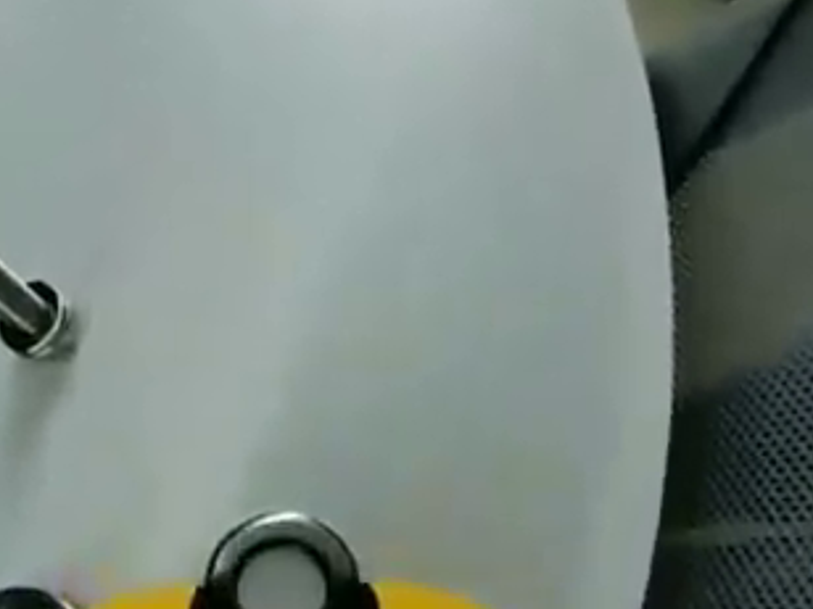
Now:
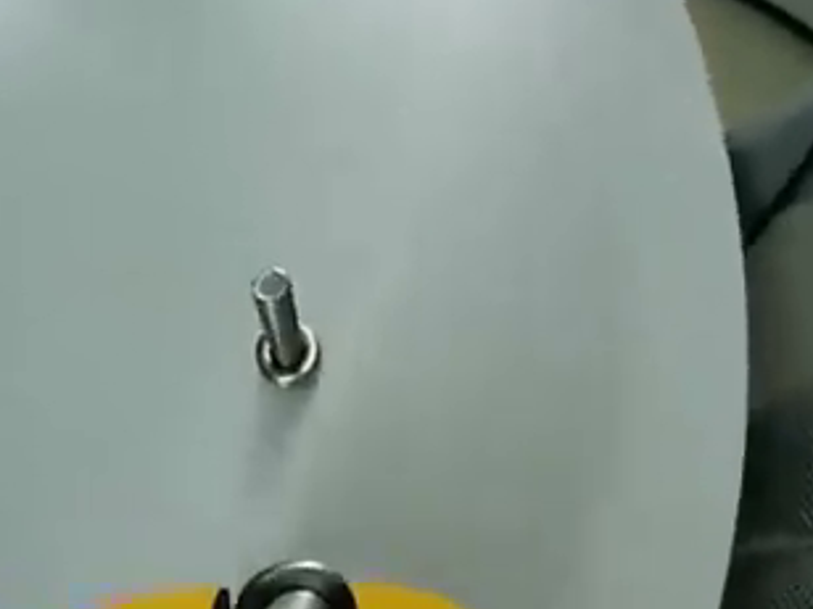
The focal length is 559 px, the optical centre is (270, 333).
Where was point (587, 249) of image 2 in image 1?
[459, 189]
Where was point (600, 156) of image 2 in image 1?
[487, 85]
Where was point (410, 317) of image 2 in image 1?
[215, 273]
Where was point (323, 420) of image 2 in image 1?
[102, 396]
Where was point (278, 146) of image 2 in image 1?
[98, 90]
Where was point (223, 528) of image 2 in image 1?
out of view
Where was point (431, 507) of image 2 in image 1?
[226, 507]
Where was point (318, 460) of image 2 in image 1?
[93, 443]
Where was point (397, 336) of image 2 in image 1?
[197, 295]
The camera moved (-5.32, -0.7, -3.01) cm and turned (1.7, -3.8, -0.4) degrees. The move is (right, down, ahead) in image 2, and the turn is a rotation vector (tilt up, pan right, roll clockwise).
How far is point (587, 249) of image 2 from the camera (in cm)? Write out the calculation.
Same point in image 1: (459, 189)
Lens distortion: too large to triangulate
Depth: about 19.1 cm
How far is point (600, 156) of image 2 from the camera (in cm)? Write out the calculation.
Same point in image 1: (487, 85)
Lens distortion: too large to triangulate
Depth: about 20.5 cm
